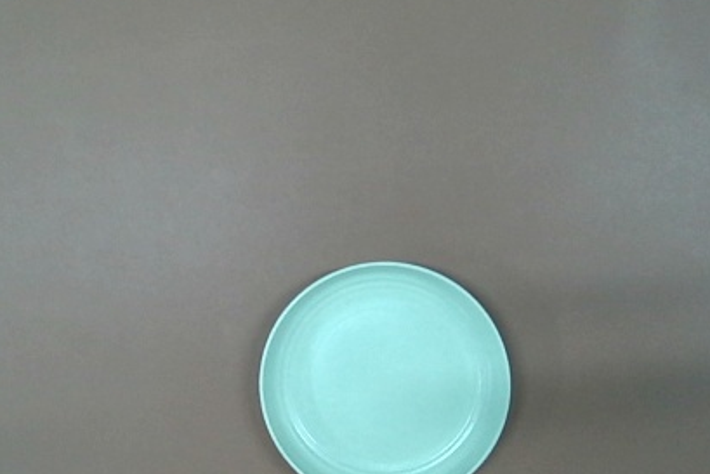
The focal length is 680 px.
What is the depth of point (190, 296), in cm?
57.1
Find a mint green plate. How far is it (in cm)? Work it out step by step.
Location: (382, 384)
Edge pixels: (259, 384), (509, 384)
Apparent span = 509 - 259 = 250 px
Real span ~ 20.0 cm
Depth = focal length * real span / apparent span = 680 * 20.0 / 250 = 54.4 cm
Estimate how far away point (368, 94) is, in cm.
54.2
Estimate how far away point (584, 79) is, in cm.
52.8
